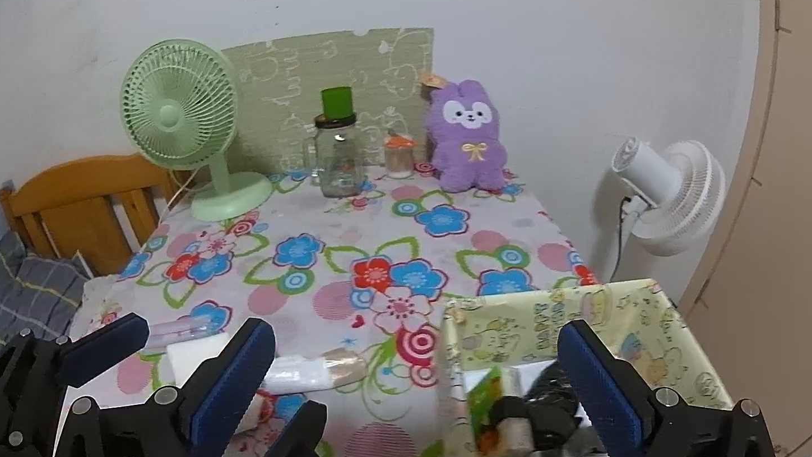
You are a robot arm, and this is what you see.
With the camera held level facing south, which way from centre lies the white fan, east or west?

west

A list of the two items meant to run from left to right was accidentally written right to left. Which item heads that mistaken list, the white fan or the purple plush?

the white fan

